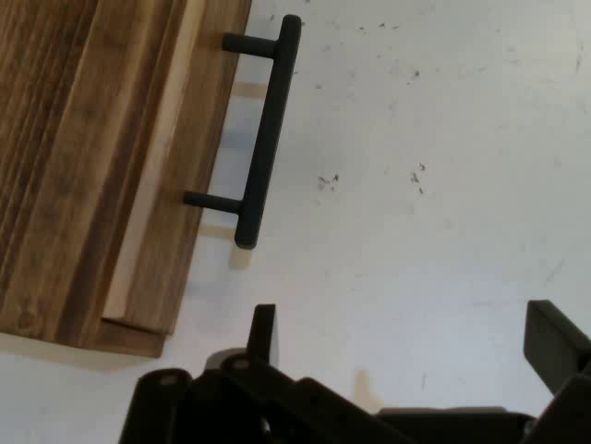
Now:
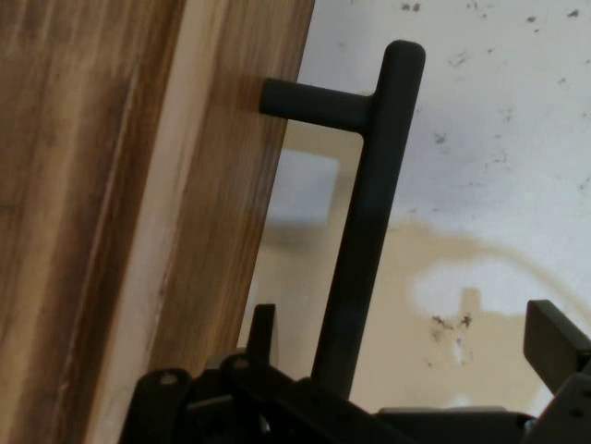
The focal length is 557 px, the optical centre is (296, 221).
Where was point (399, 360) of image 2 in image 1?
[299, 202]
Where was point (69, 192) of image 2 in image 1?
[148, 40]
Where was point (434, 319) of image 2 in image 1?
[318, 179]
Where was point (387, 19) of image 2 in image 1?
hidden
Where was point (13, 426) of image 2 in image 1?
[121, 130]
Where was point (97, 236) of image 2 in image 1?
[159, 57]
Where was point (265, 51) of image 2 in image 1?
[225, 18]
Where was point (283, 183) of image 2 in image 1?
[232, 113]
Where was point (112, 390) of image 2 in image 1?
[161, 128]
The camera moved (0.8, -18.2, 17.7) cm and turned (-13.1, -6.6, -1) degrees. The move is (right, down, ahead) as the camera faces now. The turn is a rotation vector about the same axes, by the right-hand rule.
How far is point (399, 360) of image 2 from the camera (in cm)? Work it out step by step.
Match in image 1: (299, 202)
Lens distortion: small
With the camera's turn undone = (299, 202) rotated by (13.1, 6.6, 1) degrees = (367, 71)
Shift in y = 71 - 360 = -289 px
Pixels from centre = 71 - 221 = -150 px
Depth = (focal length × move down - pixels from centre × move ahead) / shift = (557 × (-18.2) - (-150) × 17.7) / (-289) = (-10137.4 - (-2655)) / (-289) = -7482.4 / (-289) = 25.9 cm
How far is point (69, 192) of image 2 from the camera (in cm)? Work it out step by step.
Match in image 1: (148, 40)
Lens distortion: small
With the camera's turn undone = (148, 40) rotated by (13.1, 6.6, 1) degrees = (208, -111)
Shift in y = -111 - 192 = -303 px
Pixels from centre = -111 - 221 = -332 px
Depth = (focal length × move down - pixels from centre × move ahead) / shift = (557 × (-18.2) - (-332) × 17.7) / (-303) = (-10137.4 - (-5876.4)) / (-303) = -4261 / (-303) = 14.1 cm
